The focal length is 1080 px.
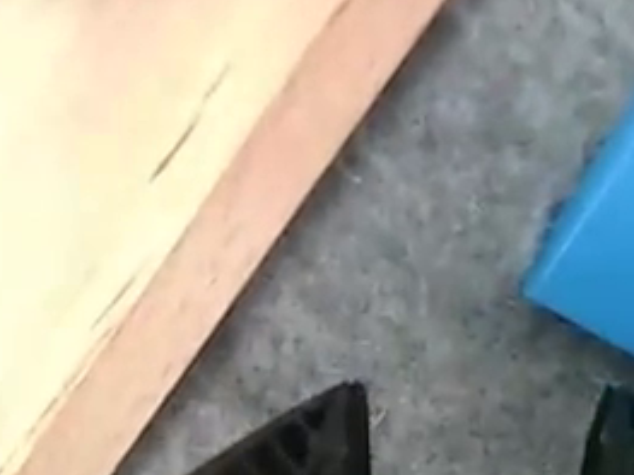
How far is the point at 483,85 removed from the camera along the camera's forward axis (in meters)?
0.138

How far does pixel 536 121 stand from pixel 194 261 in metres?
0.047

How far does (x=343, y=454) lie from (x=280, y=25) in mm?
54

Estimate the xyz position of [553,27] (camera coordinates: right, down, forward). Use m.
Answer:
(0.030, -0.027, 0.136)

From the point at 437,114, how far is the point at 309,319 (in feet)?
0.106

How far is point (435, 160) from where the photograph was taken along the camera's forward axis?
0.140 metres

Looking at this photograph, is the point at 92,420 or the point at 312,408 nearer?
the point at 312,408

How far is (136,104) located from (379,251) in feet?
0.118

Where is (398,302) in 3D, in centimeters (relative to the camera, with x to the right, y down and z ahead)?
(1.1, 0.9, 14.5)

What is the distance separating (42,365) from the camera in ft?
0.486

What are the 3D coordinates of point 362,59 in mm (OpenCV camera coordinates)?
(5, -21, 129)

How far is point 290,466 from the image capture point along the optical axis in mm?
112

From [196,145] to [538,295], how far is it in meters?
0.047

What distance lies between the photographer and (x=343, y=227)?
0.470ft

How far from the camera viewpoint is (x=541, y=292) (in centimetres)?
13.6

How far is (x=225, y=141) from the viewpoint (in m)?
0.139

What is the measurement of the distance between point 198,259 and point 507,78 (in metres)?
0.045

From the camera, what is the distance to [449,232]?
5.61 inches

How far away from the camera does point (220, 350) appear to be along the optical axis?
0.486 ft
